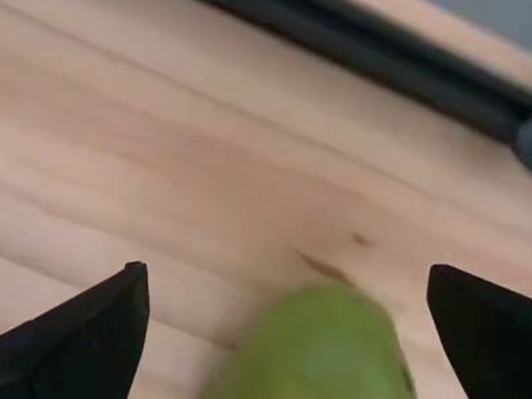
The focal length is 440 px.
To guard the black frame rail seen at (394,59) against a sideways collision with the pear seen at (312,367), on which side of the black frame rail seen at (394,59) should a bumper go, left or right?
left

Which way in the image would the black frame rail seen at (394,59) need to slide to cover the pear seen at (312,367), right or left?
left

